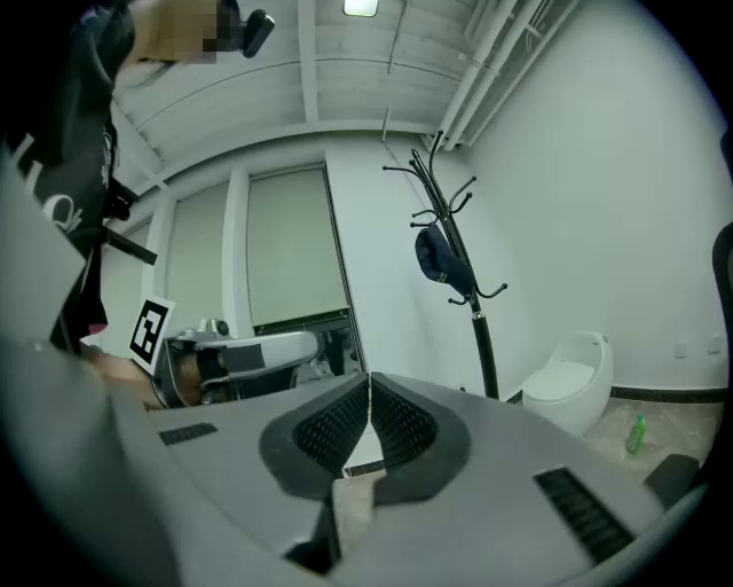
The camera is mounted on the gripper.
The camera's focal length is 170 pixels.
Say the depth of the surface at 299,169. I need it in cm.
About 141cm from the camera.
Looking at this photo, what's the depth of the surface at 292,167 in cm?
I'd say 140cm.
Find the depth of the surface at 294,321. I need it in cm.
Its depth is about 124cm.
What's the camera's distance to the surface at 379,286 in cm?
Approximately 114cm.
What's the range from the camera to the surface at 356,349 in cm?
The surface at 356,349 sits about 122cm away.
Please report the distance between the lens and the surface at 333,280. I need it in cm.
That's 131cm.
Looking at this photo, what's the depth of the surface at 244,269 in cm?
About 118cm.
